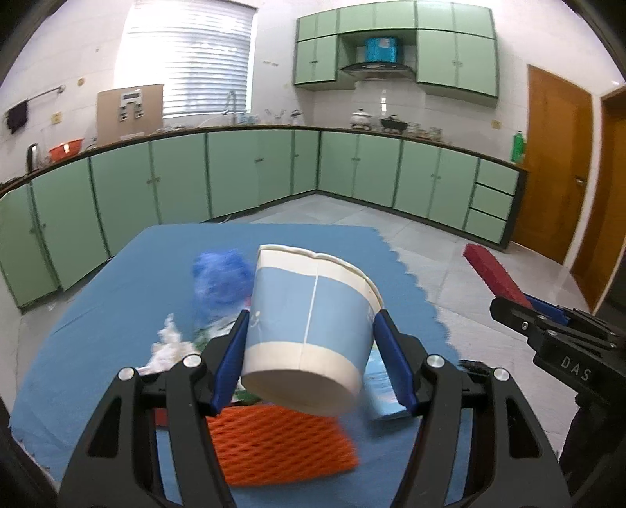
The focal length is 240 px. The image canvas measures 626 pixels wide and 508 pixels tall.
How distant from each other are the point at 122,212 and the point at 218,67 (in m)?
1.60

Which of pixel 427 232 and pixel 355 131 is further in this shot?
pixel 355 131

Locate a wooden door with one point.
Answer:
[556, 164]

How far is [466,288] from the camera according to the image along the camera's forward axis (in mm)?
1163

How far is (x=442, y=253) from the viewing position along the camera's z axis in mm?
1521

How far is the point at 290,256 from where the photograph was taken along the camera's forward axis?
0.12 meters

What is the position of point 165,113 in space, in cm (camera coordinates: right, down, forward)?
(-124.0, -118.6, 143.1)

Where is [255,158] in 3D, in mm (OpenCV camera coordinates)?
(-491, -812, 1819)

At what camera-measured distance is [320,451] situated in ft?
0.42

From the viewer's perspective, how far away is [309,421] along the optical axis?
145 millimetres

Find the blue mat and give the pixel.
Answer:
[98, 313]

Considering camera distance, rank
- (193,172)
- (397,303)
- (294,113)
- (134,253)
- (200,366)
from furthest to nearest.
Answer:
(294,113), (193,172), (134,253), (397,303), (200,366)

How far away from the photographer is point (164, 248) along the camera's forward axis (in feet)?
1.31

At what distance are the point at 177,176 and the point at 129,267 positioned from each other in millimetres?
1310

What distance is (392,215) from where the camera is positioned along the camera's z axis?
6.971ft

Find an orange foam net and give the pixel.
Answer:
(274, 446)

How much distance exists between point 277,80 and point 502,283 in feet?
9.58

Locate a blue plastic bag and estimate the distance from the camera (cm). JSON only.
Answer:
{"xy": [223, 281], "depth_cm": 20.4}

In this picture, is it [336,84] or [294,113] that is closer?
[336,84]

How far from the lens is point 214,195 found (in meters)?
1.66

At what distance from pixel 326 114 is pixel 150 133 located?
220.5 centimetres
